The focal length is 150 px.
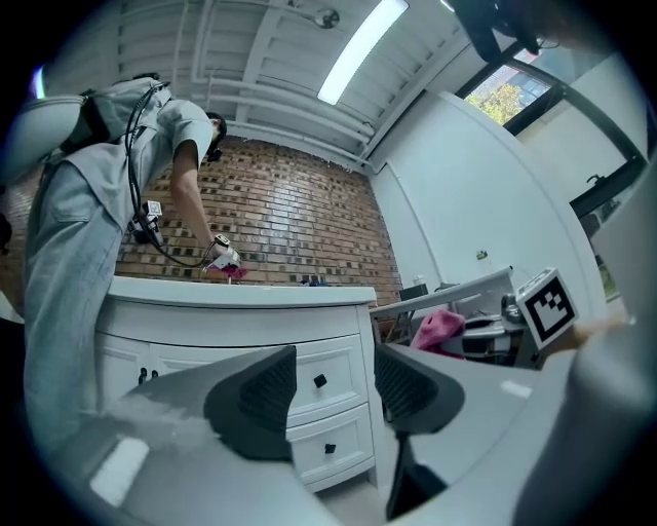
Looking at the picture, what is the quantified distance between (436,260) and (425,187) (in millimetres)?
730

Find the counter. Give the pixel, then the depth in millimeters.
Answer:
(236, 295), 322 millimeters

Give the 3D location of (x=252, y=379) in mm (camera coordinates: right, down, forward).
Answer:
(-39, 57, 61)

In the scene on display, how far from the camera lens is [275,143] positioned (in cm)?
139.2

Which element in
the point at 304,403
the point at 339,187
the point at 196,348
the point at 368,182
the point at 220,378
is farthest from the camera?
the point at 368,182

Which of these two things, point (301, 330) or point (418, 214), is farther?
point (418, 214)

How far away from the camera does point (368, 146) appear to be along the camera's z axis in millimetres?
1743

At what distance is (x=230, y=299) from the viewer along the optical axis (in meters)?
0.312

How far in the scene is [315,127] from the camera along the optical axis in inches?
60.83

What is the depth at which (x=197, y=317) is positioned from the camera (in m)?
0.293

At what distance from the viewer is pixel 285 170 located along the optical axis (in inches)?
51.43

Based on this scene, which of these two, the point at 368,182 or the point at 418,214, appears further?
the point at 368,182

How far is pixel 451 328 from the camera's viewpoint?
0.175 m

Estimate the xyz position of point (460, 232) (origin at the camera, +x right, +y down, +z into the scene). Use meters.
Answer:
(1.056, -0.257, 1.036)

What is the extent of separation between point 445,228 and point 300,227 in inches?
47.94

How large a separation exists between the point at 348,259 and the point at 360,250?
0.186m

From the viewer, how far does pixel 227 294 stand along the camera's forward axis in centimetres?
31.3

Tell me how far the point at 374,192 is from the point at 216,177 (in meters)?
1.743
